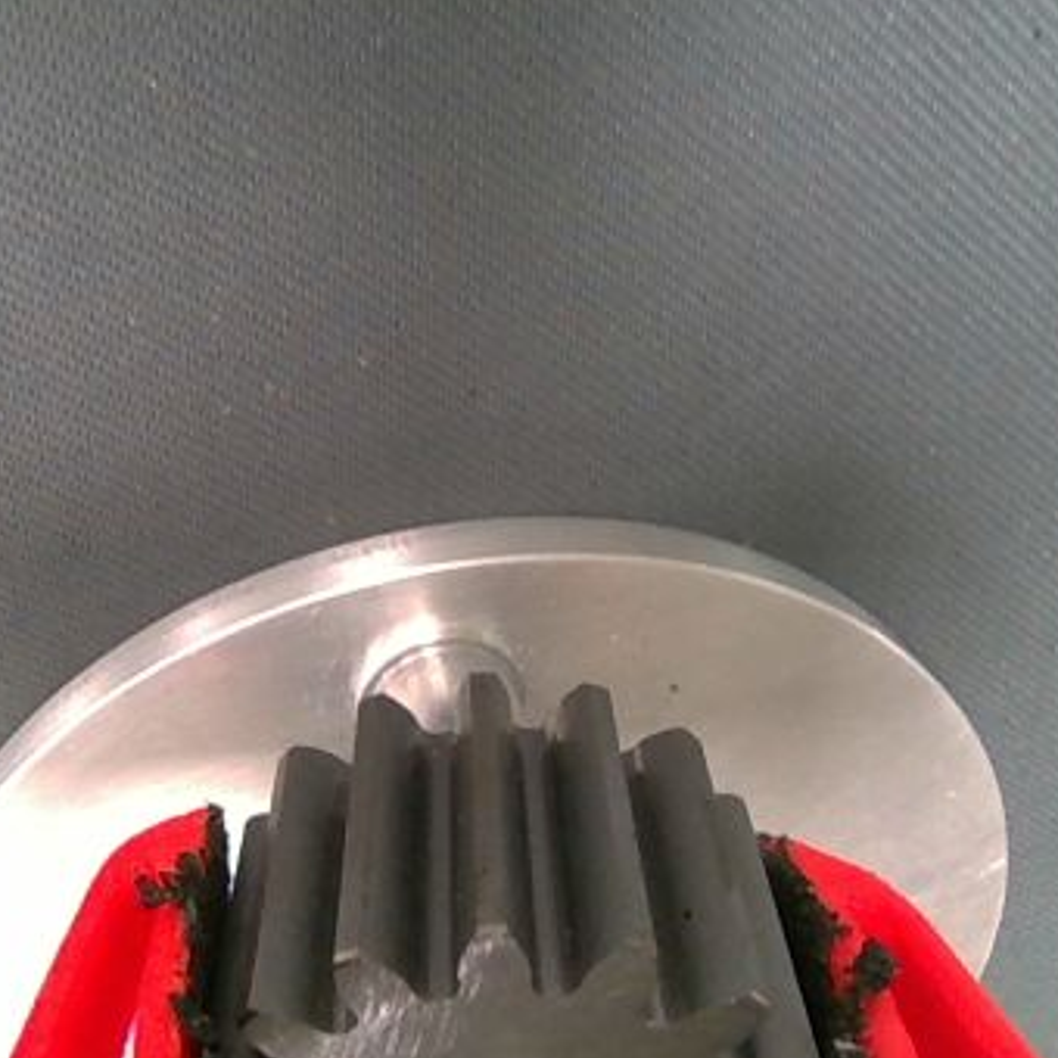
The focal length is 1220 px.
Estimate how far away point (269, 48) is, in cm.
9.3
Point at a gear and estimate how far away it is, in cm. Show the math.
Pixel: (521, 1043)
Edges: (215, 991), (794, 979)
Apparent span = sqrt((794 - 215)^2 + (991 - 979)^2) = 579 px
Real span ≈ 3.8 cm
Depth = focal length * real span / apparent span = 1220 * 3.8 / 579 = 8.0 cm
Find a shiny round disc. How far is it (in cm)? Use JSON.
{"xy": [851, 754], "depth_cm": 13.3}
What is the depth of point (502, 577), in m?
0.114
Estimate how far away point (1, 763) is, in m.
0.123
